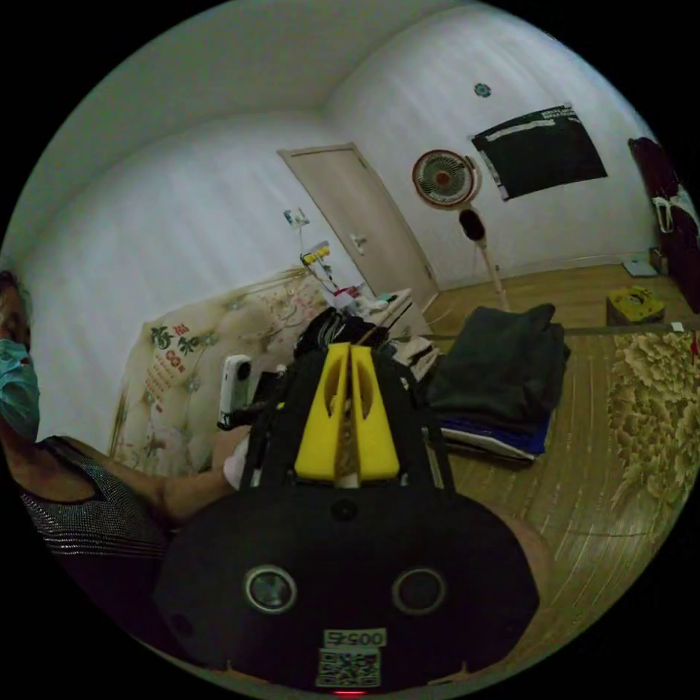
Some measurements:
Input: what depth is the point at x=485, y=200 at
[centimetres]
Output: 162.7 cm.
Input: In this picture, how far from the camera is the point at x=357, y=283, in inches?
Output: 79.5 in.
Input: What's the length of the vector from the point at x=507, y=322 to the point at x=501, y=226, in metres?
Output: 2.201 m.
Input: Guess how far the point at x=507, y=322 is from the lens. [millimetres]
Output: 452 mm.
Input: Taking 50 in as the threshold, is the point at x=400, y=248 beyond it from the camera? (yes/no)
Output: Yes.
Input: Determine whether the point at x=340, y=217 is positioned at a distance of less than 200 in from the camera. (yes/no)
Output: Yes.
